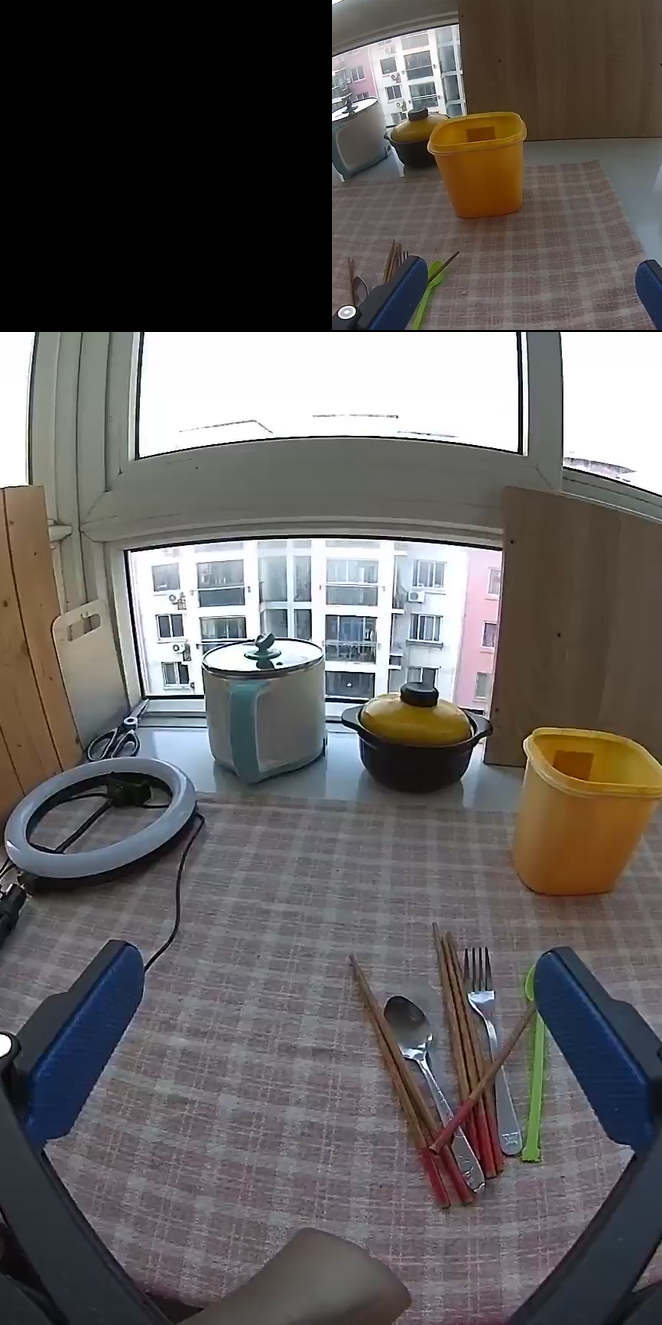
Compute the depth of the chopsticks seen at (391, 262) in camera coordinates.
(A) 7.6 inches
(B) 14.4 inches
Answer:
B
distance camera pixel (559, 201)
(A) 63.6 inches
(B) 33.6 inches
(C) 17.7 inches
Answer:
C
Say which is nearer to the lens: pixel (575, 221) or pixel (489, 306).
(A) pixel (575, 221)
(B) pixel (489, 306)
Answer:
B
